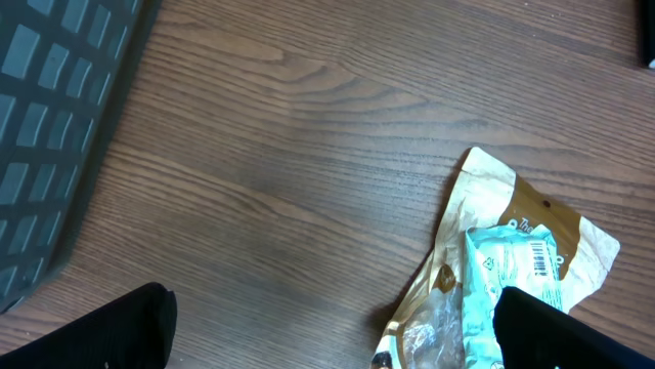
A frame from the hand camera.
- forward reach from the gripper tips to the teal packet @ (510,256): 12.1 cm
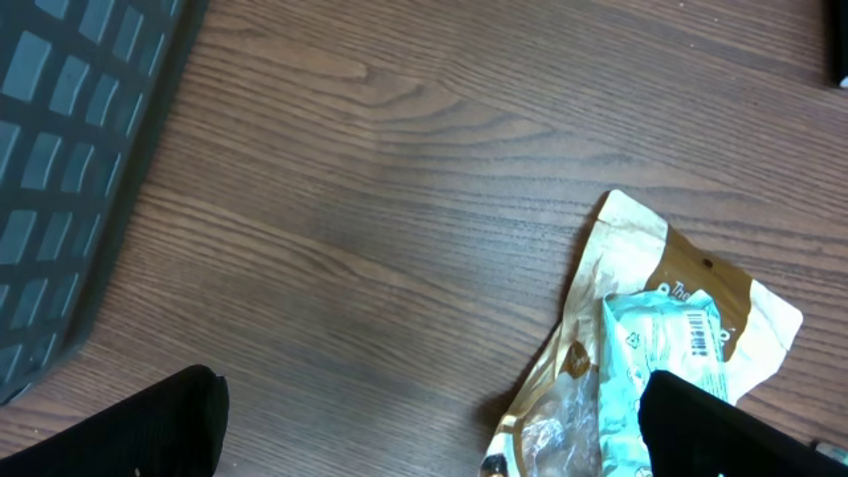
- forward reach from the gripper tips to the teal packet @ (660,331): 12.1 cm
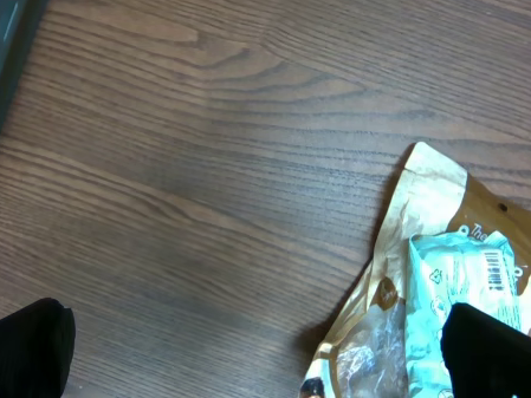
- forward reach from the gripper tips to the teal packet @ (460,269): 12.0 cm
